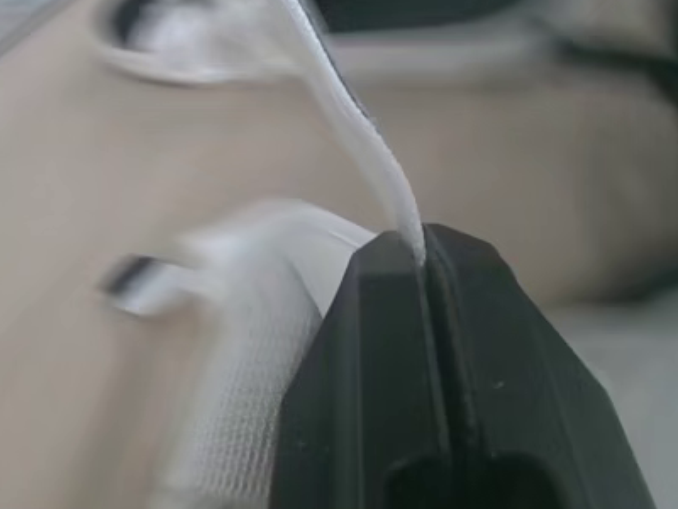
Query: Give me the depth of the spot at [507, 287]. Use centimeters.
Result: 7.3 centimeters or so.
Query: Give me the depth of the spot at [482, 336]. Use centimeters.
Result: 6.6 centimeters or so.
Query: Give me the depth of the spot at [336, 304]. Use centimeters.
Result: 7.5 centimeters or so.
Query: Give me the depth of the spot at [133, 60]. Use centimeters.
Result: 34.3 centimeters or so.
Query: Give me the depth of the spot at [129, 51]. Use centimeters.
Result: 34.5 centimeters or so.
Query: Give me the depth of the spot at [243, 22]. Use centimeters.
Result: 30.7 centimeters or so.
